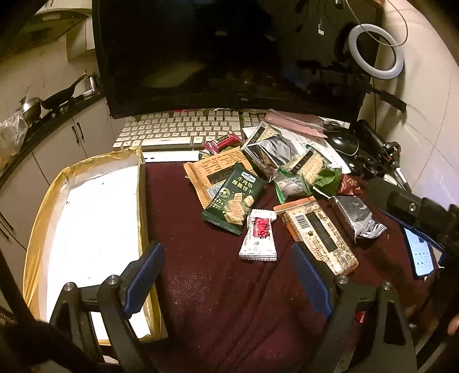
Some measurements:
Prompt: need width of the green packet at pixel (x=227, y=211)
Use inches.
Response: around 1.8 inches

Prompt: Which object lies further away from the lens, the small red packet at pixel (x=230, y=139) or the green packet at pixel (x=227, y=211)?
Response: the small red packet

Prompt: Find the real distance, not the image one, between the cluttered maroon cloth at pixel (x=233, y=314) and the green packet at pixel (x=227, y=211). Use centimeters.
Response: around 11.8 centimeters

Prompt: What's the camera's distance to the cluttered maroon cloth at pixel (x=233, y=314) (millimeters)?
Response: around 138 millimeters

